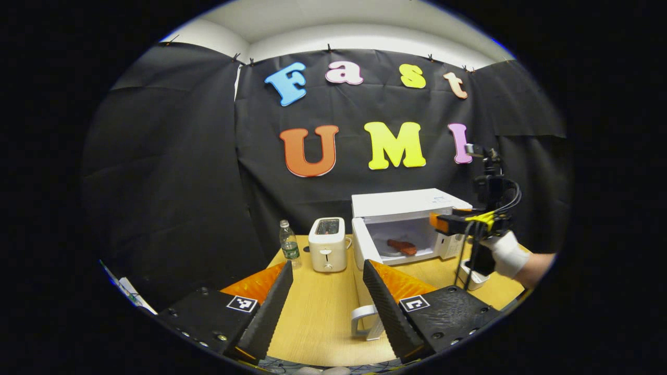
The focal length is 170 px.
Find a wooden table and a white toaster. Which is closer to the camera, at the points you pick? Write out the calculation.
Wooden table: pixel (323, 313), depth ≈ 32.1 cm
White toaster: pixel (326, 245), depth ≈ 47.2 cm
Compare the depths: 32.1 < 47.2
Closer to the camera: wooden table
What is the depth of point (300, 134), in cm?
80.2
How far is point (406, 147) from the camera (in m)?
0.821
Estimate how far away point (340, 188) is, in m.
0.843
